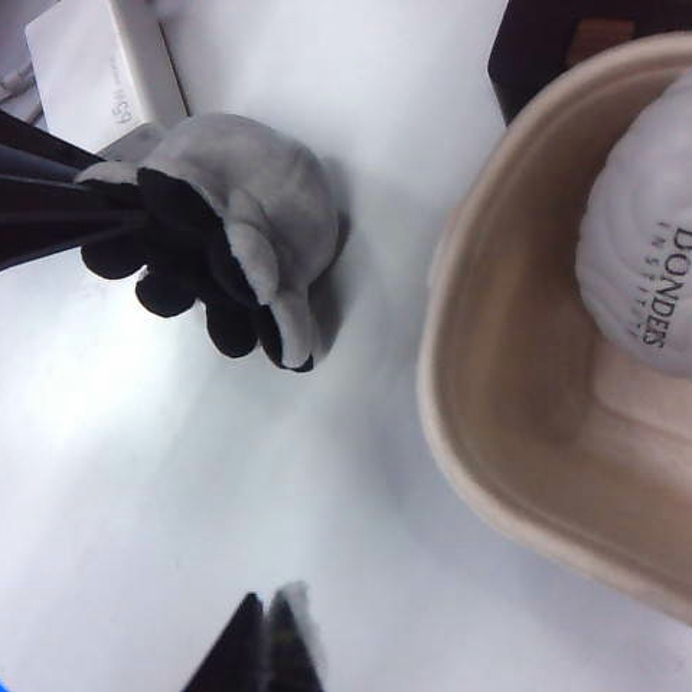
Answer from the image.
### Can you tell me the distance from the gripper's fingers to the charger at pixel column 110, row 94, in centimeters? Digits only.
19.4

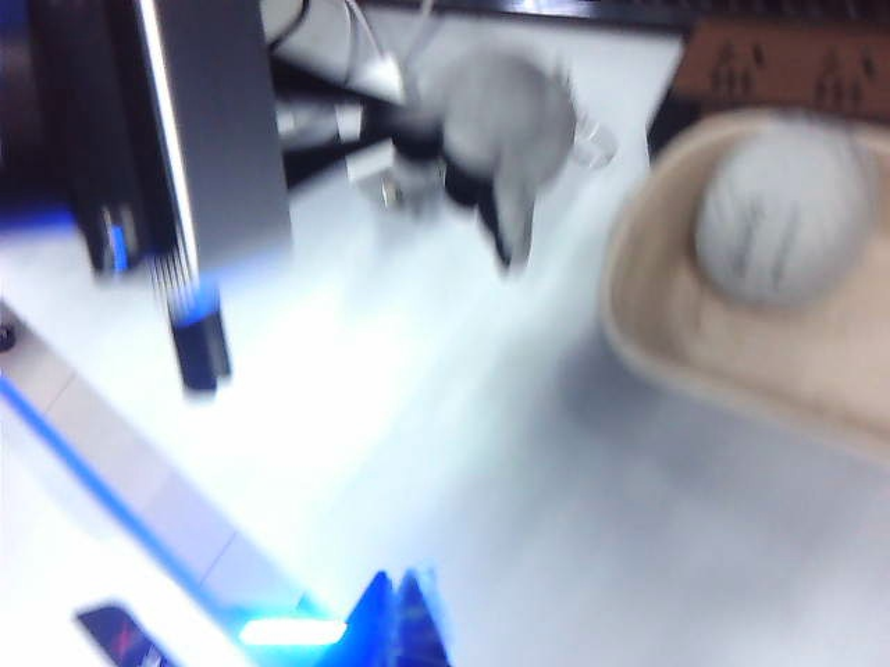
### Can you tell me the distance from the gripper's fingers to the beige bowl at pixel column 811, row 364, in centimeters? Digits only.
22.2

